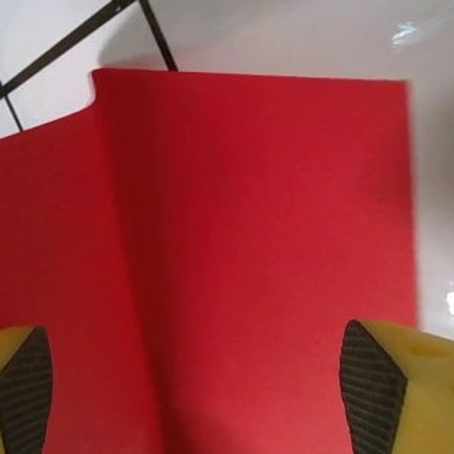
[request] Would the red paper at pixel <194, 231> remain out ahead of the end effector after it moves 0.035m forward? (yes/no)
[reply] Yes.
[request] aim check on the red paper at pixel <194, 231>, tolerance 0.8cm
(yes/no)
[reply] No.
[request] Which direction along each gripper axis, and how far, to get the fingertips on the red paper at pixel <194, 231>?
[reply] 0.001m to the right, then 0.020m down, then 0.064m forward.
